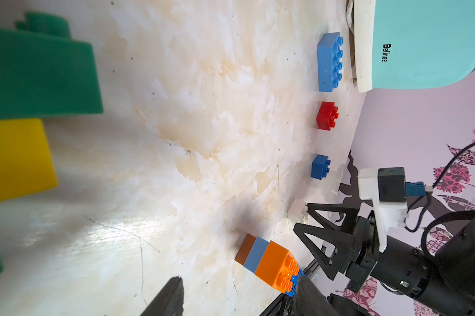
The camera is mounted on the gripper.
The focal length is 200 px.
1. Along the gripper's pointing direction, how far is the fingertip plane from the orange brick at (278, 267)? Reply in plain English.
The forward offset of the orange brick at (278, 267) from the gripper's fingertips along the gripper's axis is 56mm.
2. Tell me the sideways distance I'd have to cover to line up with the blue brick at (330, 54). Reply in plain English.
Measured sideways from the fingers, the position of the blue brick at (330, 54) is 119mm right.
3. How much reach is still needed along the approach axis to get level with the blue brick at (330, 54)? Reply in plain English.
The blue brick at (330, 54) lies ahead of the gripper tips, along the gripper axis, by 232mm.
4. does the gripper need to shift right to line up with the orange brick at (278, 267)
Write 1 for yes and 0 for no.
1
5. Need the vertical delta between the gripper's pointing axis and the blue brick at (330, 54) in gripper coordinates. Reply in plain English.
Relative to where the jaws point in the wrist view, the blue brick at (330, 54) is 98mm up.
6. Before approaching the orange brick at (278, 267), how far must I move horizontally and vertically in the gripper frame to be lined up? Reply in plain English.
Aligning the claw with the orange brick at (278, 267) in gripper coordinates takes 35mm right and 53mm down.
